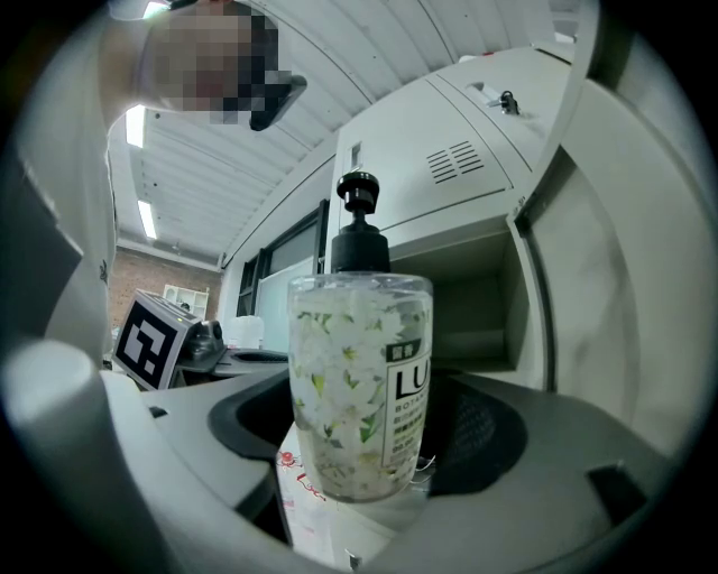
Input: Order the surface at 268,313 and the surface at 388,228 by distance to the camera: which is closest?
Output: The surface at 388,228
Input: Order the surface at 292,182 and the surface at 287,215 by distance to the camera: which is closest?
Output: The surface at 292,182
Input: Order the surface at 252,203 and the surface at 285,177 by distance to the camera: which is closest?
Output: The surface at 285,177
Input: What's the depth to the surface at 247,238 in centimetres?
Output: Approximately 228 cm
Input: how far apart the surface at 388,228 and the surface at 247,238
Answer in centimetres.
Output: Approximately 280 cm
